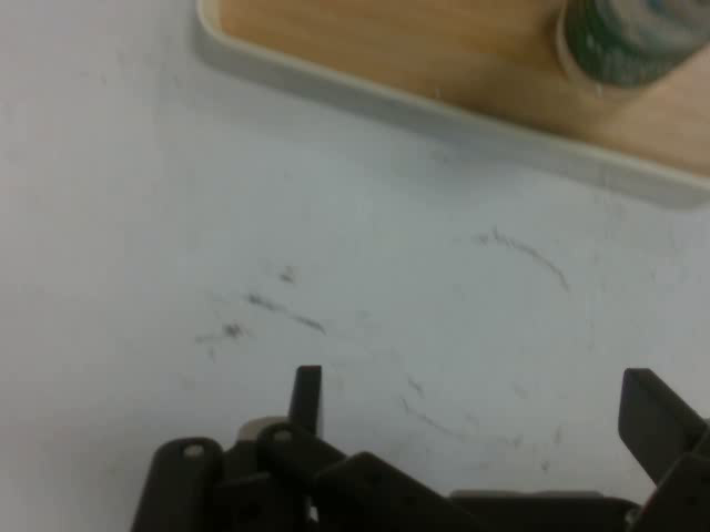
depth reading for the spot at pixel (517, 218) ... 0.358 metres
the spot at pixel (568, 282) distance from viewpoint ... 0.357 metres
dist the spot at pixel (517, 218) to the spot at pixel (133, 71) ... 0.231 metres
